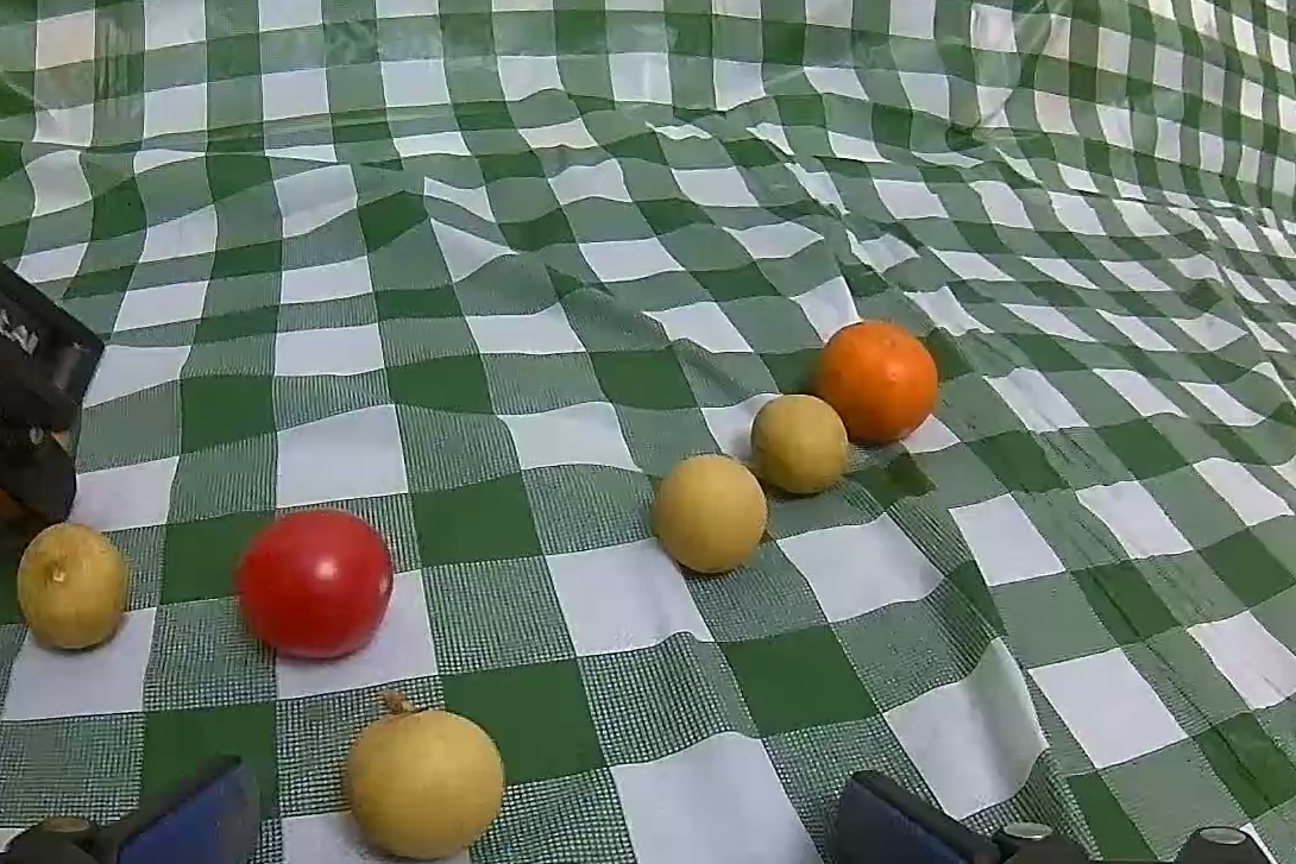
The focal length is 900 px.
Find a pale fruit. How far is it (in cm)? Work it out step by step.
Pixel: (423, 781)
Opposite edges: (346, 757), (498, 815)
Apparent size = sqrt((498 - 346)^2 + (815 - 757)^2) = 163 px
Actual size: about 2.6 cm
Distance = focal length * actual size / apparent size = 900 * 2.6 / 163 = 14.4 cm
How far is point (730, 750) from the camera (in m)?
0.161
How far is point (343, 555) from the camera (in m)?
0.168
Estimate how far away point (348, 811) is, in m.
0.148
